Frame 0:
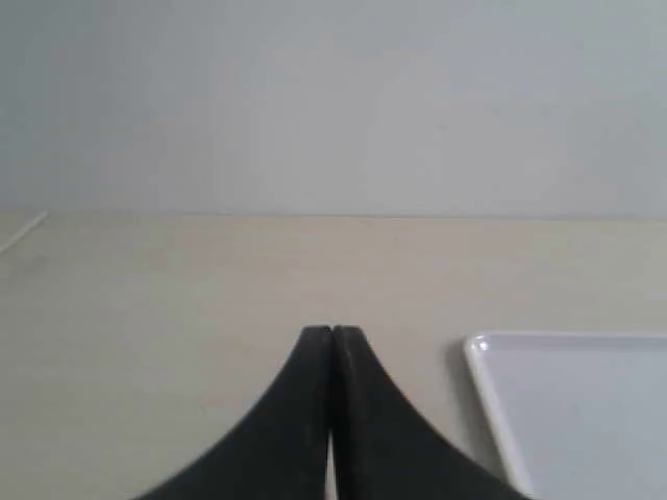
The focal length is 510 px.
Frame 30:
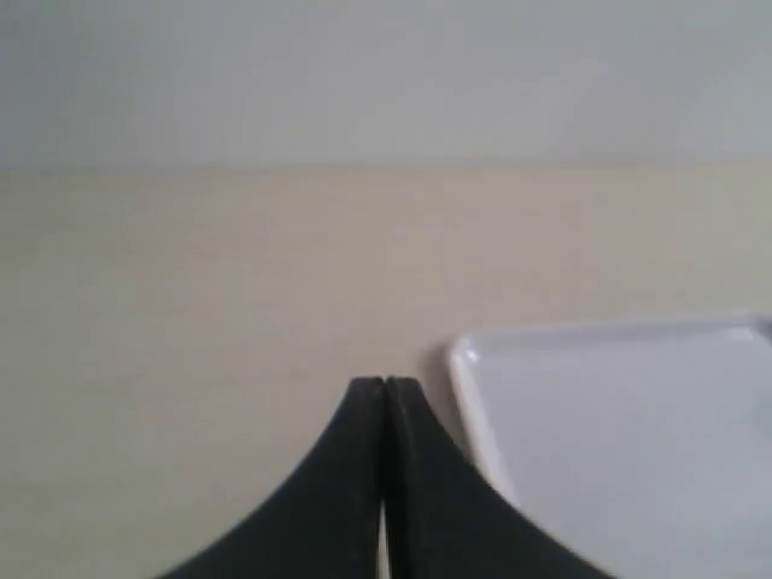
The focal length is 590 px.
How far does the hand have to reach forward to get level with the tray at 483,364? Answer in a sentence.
The remaining forward travel before the fingers are even with the tray at 483,364 is 0.239 meters.

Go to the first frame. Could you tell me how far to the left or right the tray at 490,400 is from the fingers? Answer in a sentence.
The lateral move that lines the hand up with the tray at 490,400 is 0.118 meters to the right.

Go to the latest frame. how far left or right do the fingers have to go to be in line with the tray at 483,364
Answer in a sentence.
The horizontal offset in the image from the tool tip to the tray at 483,364 is 0.063 meters to the right.

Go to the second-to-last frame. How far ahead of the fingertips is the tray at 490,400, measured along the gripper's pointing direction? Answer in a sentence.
Ignoring sideways offset, the tray at 490,400 is ahead of the fingertips along the approach axis by 0.217 meters.

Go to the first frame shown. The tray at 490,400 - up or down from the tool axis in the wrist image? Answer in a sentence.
The gripper, to aim squarely at the tray at 490,400, must move in the image down.

